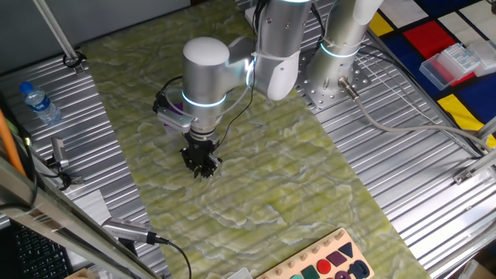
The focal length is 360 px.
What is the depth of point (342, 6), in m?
0.941
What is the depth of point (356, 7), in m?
0.903
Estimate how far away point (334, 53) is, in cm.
107.3
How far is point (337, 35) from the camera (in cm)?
101.5
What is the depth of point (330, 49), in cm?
107.2
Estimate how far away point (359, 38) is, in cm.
102.5
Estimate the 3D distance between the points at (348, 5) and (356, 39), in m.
0.134
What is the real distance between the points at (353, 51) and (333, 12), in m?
0.143
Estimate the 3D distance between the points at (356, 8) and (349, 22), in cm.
5.9
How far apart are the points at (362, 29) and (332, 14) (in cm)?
9.3
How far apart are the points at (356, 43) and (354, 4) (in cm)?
16.5
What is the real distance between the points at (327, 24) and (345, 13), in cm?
8.5
